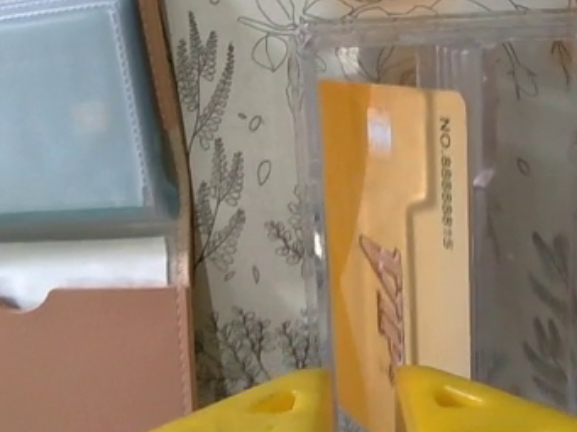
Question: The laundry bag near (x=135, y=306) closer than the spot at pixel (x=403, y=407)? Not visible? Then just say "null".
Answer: null

Question: Say the depth of the spot at pixel (x=63, y=66). In centimetres, please.
Answer: 17.2 centimetres

Question: At which pixel can you see a credit card, and how far away, in centimetres? Not visible? Then just say "null".
Answer: (x=395, y=249), 13.7 centimetres

